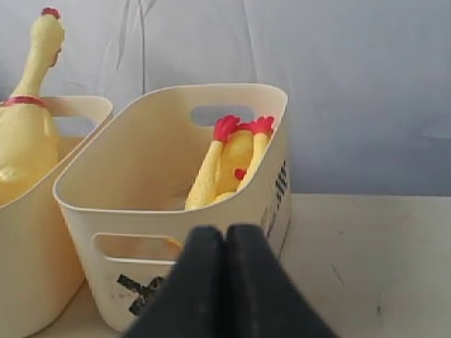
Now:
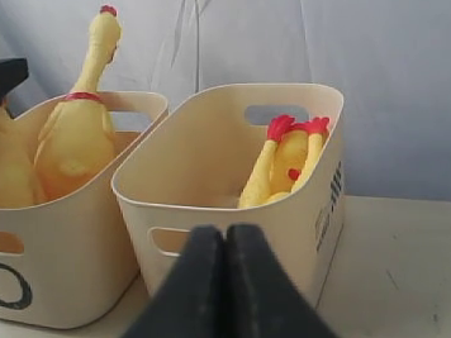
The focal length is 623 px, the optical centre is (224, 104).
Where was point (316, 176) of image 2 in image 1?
[260, 175]
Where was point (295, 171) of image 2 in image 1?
[241, 171]
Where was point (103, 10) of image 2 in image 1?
[44, 13]
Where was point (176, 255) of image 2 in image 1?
[122, 259]
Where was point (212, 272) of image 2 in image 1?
on the gripper
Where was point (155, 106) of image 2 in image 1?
[99, 110]
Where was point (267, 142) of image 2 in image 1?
[214, 143]
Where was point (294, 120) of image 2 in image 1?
[240, 121]
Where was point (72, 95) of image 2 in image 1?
[13, 99]
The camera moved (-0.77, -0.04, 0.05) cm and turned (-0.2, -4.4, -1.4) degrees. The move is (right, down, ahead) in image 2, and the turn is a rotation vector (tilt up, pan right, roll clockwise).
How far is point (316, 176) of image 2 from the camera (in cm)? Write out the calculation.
Match in image 1: (260, 175)
Lens distortion: small
Without the rotation = (260, 175) rotated by (0.2, 4.4, 1.4) degrees = (307, 175)
Parallax in x = 307 - 316 = -9 px, too small to triangulate
Estimated depth ≈ 50.9 cm
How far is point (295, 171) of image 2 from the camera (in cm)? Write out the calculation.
Match in image 1: (241, 171)
Lens distortion: small
Without the rotation = (241, 171) rotated by (0.2, 4.4, 1.4) degrees = (287, 170)
Parallax in x = 287 - 295 = -8 px, too small to triangulate
Estimated depth ≈ 62.5 cm
